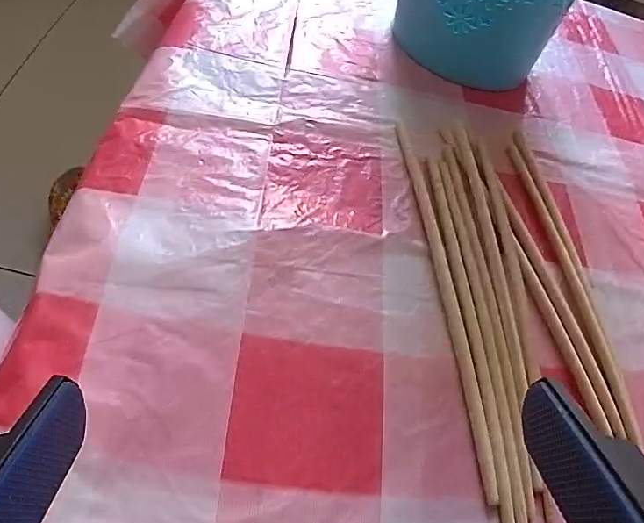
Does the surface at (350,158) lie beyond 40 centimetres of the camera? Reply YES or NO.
NO

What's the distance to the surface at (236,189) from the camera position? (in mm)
221 millimetres

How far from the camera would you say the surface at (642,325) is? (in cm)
20.0 centimetres

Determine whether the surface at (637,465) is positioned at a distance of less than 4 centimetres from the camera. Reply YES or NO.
NO

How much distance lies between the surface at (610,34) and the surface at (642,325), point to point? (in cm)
24.3 centimetres

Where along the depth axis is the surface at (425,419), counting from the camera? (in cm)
17.3 centimetres

